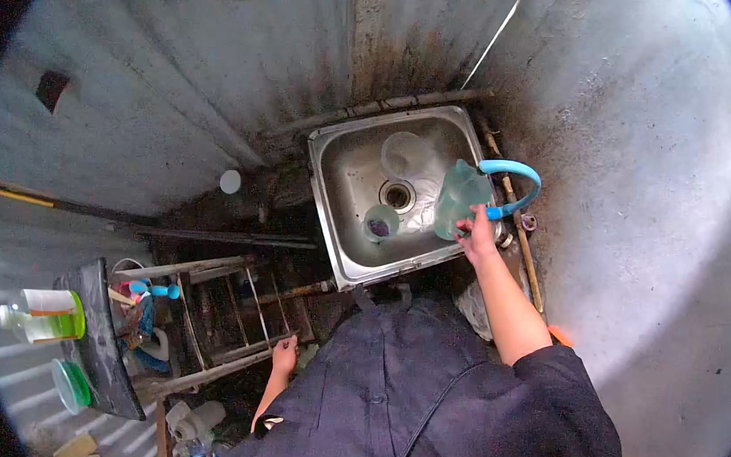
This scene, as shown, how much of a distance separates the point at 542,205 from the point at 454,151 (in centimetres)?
31.0

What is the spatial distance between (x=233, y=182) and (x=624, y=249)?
1202 mm

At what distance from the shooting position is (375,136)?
76.0cm

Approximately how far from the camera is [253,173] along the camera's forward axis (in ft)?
3.09

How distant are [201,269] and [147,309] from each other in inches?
8.62

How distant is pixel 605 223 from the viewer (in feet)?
1.34

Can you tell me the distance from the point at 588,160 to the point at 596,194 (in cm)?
7.6

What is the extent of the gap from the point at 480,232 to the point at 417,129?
39.2 cm

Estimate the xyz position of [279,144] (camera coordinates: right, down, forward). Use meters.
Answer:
(-0.295, -0.286, 0.863)

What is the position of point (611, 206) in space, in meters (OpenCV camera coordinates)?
(0.502, -0.047, 0.384)

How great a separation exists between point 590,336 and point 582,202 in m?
0.35

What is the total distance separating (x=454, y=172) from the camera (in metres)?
0.59

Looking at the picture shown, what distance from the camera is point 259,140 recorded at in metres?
0.84

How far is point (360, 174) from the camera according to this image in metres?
0.80

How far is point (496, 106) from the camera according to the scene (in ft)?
2.24

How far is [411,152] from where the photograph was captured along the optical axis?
76.9cm

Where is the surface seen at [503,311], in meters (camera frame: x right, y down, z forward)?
(0.235, 0.143, 0.408)

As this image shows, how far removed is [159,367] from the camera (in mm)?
452
